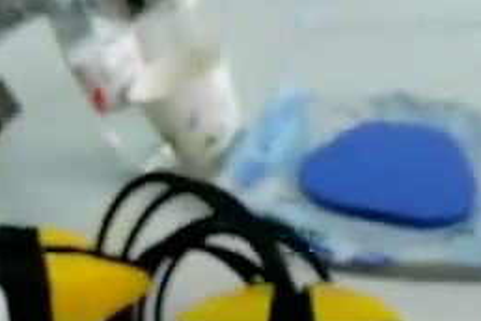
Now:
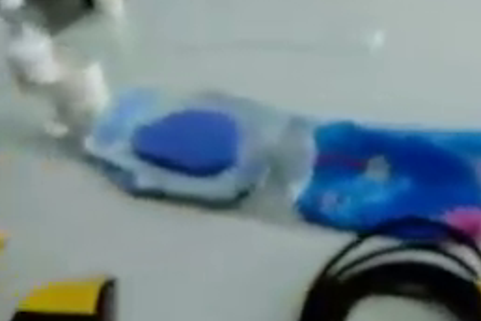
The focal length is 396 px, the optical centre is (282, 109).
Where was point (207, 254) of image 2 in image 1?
out of view
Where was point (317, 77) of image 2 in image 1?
out of view
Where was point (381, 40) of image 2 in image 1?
out of view
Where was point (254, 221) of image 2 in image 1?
out of view
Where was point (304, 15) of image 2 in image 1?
out of view
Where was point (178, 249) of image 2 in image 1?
out of view
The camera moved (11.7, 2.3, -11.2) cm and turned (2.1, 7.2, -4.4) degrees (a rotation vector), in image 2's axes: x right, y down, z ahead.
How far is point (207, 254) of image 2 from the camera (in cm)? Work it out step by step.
Match in image 1: out of view, so can't triangulate
Depth ≈ 24.6 cm
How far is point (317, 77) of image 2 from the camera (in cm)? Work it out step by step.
Match in image 1: out of view, so can't triangulate
Depth ≈ 42.2 cm
